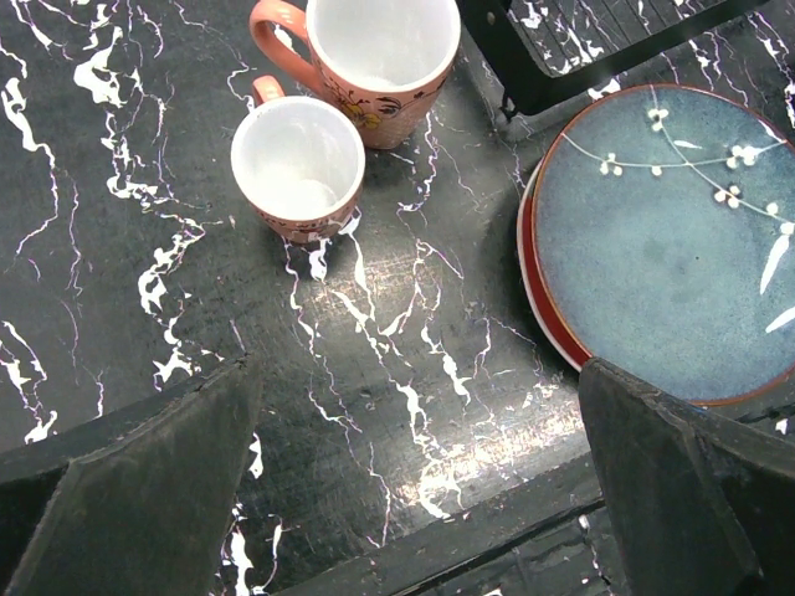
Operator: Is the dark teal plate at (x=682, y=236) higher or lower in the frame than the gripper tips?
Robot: Higher.
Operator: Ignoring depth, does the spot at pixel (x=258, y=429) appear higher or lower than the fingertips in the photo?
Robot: Lower.
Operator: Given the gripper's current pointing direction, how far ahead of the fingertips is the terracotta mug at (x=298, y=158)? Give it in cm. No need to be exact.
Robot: 17 centimeters.
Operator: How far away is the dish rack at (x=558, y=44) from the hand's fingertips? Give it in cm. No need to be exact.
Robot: 36 centimeters.
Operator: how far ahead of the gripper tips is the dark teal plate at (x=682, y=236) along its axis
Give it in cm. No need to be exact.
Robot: 18 centimeters.
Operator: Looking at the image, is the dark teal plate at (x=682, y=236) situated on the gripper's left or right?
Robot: Right.
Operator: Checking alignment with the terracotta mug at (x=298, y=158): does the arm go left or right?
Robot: Left.
